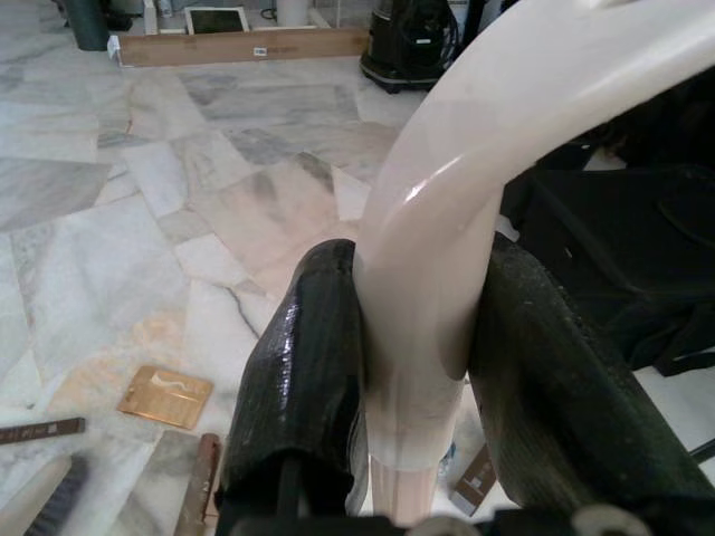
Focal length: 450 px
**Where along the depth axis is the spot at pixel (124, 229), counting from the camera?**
roughly 43.1 in

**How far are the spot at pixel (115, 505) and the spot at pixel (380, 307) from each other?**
roughly 31.8 in

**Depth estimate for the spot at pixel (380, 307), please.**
roughly 2.7 in

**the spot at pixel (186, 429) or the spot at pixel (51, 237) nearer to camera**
the spot at pixel (186, 429)

